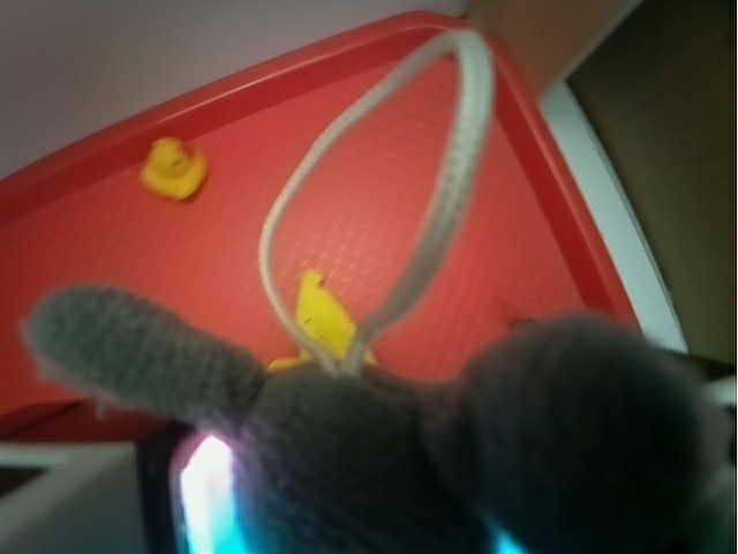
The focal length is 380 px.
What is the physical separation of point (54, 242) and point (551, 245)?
0.289 meters

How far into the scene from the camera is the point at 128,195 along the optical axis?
21.2cm

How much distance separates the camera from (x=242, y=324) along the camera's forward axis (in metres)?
0.209

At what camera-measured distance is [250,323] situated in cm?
20.9

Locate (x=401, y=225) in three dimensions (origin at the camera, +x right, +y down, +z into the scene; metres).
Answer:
(0.029, -0.032, 0.216)

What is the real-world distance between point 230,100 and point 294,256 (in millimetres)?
93

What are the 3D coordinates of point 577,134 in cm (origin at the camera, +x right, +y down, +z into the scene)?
(14.1, -9.2, 22.7)

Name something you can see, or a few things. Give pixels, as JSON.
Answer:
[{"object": "gray animal", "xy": [381, 451]}]

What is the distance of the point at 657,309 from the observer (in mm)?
224

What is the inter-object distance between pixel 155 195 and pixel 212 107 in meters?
0.059

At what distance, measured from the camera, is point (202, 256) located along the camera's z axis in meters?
0.211

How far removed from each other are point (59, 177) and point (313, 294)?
0.157 meters

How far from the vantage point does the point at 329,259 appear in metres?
0.213

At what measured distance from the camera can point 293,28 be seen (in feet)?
0.629

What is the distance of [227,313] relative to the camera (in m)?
0.209
